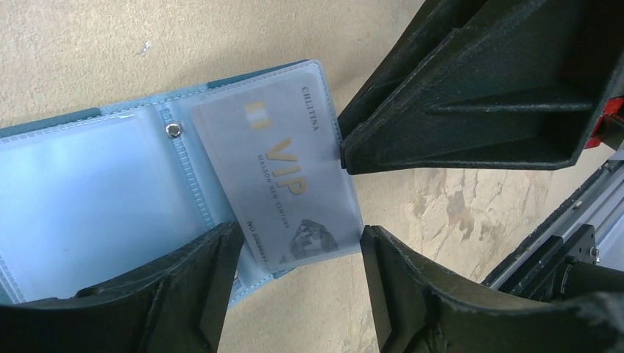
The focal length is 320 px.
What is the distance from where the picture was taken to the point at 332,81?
182mm

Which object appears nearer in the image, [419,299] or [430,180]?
[419,299]

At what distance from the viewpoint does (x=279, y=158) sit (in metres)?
0.135

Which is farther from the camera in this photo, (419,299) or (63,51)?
(63,51)

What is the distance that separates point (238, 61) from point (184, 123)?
0.041 m

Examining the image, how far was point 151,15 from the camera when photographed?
13.0 centimetres

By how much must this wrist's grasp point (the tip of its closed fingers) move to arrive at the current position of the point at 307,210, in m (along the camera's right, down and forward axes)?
(0.004, -0.009, -0.003)

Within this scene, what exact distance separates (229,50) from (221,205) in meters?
0.073

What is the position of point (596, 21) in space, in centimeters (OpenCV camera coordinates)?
(7.9, -4.4, 8.9)

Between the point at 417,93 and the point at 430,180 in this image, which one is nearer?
the point at 417,93

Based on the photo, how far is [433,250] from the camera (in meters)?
0.248

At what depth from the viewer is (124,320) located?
0.060 m

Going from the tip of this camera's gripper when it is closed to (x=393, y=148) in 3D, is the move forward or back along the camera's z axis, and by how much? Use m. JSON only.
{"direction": "back", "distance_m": 0.033}

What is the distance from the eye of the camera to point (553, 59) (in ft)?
0.325

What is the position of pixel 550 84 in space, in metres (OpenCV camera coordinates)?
(0.077, -0.031, 0.103)

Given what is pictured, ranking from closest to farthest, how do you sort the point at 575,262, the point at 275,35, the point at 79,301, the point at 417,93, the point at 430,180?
the point at 79,301
the point at 417,93
the point at 275,35
the point at 430,180
the point at 575,262

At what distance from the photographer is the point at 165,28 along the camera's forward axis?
5.23 inches

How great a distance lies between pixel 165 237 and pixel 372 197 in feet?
0.409

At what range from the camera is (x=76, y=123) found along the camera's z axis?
116 mm

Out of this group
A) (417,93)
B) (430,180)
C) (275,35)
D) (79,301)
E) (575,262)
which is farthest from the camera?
(575,262)

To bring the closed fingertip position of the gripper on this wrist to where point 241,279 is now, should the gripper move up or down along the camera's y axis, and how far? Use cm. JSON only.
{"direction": "down", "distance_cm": 2.6}

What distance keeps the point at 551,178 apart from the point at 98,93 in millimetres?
429

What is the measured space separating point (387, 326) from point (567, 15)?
4.27 inches

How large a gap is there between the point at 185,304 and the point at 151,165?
0.216 feet

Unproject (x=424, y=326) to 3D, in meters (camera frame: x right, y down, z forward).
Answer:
(0.024, 0.033, 0.069)

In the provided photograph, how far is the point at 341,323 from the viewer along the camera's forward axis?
7.91 inches

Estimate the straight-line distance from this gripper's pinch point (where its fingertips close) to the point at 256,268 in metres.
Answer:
0.033
